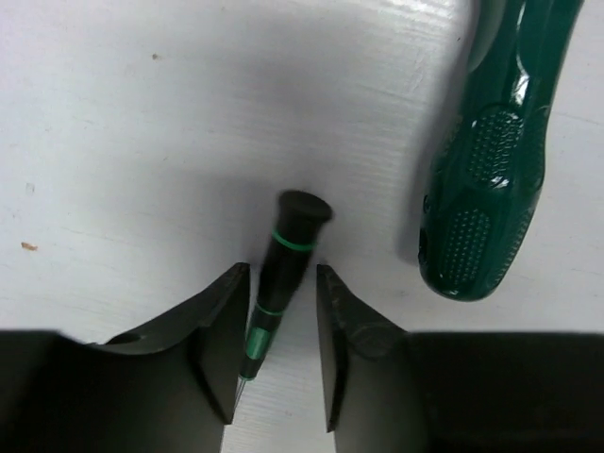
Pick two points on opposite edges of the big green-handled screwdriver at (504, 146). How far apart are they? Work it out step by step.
Real span ≈ 2.5 cm
Endpoints: (452, 133), (544, 156)
Apparent span = √((544 − 452)² + (156 − 133)²) = 95 px
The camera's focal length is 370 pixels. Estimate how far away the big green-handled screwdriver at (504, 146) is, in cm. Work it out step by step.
Depth = focal length × real span / apparent span = 370 × 2.5 / 95 = 9.7 cm
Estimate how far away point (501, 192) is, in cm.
10.0
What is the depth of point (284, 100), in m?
0.118
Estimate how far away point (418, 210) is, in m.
0.134
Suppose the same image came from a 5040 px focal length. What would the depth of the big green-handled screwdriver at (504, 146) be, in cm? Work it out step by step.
Depth = focal length × real span / apparent span = 5040 × 2.5 / 95 = 132.6 cm
